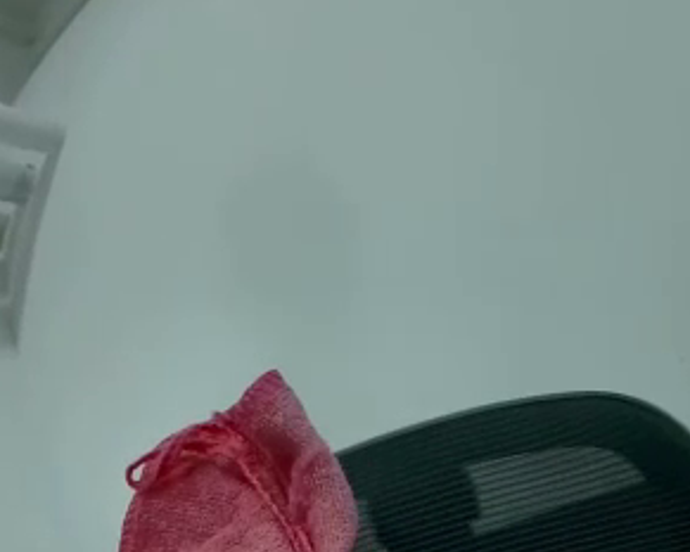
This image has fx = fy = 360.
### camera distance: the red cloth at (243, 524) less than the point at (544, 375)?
yes

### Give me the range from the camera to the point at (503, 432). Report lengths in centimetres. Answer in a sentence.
It's about 18.0 cm away.

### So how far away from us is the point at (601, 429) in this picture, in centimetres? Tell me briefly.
16.0 cm.

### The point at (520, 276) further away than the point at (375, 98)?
no

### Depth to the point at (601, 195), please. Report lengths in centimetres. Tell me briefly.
About 42.6 cm from the camera.

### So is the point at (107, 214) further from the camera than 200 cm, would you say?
no

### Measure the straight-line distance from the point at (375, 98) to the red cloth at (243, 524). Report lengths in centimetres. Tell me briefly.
approx 58.3 cm

